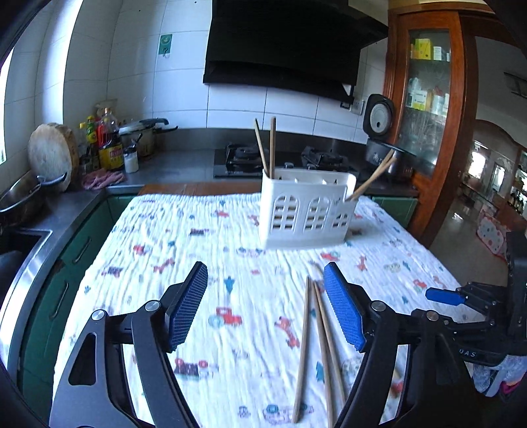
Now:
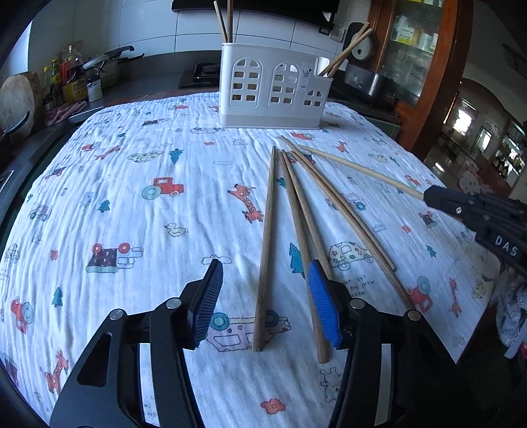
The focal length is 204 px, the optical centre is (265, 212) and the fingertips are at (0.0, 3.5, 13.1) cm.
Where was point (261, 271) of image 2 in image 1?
[298, 381]
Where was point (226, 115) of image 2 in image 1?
[267, 239]
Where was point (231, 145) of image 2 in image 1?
[273, 275]
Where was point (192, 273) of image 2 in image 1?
[256, 383]
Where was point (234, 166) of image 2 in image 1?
[277, 299]
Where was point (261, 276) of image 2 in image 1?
[298, 383]
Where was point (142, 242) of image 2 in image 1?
[216, 361]
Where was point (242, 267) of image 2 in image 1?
[286, 378]
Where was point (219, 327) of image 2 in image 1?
[272, 412]
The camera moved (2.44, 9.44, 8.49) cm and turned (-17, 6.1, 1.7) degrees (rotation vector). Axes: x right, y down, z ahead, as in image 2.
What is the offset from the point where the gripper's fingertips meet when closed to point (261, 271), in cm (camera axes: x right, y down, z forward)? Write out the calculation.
In image 1: (298, 381)
Lens distortion: too large to triangulate
Depth ≈ 14.4 cm
Right of the camera = (x - centre x) × depth / focal length = (261 - 265) × 14.4 / 204 = -0.3 cm
Down from the camera = (y - centre y) × depth / focal length = (271 - 212) × 14.4 / 204 = 4.2 cm
Offset = (right, down, depth) - fingertips = (-0.3, 4.2, 14.4) - (0.0, 3.5, 13.1) = (-0.3, 0.7, 1.3) cm
Would closing now pinch that exact spot? maybe
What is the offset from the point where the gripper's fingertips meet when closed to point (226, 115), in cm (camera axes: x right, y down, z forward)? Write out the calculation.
In image 1: (267, 239)
Lens distortion: too large to triangulate
Depth ≈ 29.6 cm
Right of the camera ≈ -6.4 cm
Down from the camera ≈ -15.7 cm
Offset = (right, down, depth) - fingertips = (-6.4, -15.7, 29.6) - (0.0, 3.5, 13.1) = (-6.4, -19.2, 16.5) cm
Would closing now pinch that exact spot? no
